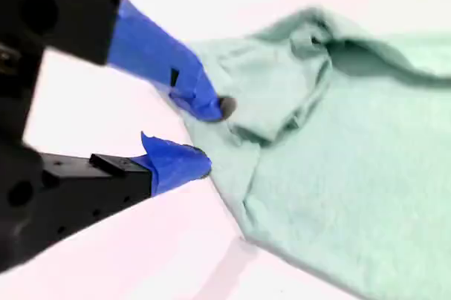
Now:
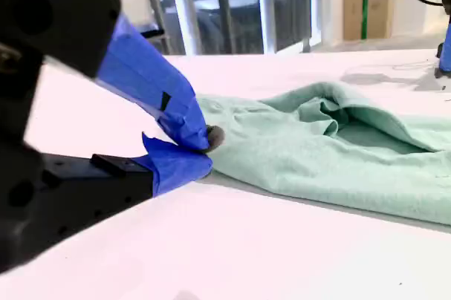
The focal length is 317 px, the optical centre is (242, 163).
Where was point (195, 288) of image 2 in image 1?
[215, 294]
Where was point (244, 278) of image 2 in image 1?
[258, 279]
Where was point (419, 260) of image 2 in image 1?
[427, 239]
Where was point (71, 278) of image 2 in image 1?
[108, 293]
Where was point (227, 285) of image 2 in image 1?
[243, 288]
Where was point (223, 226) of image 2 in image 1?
[231, 219]
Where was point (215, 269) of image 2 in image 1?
[230, 272]
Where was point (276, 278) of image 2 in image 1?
[287, 275]
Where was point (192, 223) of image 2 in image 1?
[202, 219]
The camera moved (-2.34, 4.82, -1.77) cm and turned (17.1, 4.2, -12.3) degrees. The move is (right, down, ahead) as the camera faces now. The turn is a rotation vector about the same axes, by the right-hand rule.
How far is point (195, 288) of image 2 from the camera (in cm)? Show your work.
Same point in image 1: (215, 294)
Lens distortion: too large to triangulate
Depth: about 15.4 cm
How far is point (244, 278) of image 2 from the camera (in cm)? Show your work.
Same point in image 1: (258, 279)
Lens distortion: too large to triangulate
Depth: about 15.6 cm
